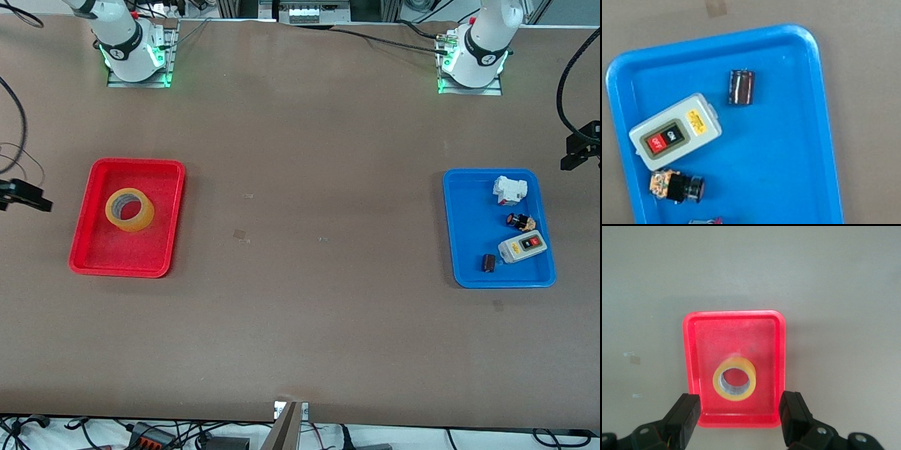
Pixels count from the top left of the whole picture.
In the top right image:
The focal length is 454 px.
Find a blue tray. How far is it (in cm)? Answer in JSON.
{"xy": [817, 151], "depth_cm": 57.6}
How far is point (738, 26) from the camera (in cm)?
57.0
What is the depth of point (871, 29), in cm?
56.7
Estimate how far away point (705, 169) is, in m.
0.601
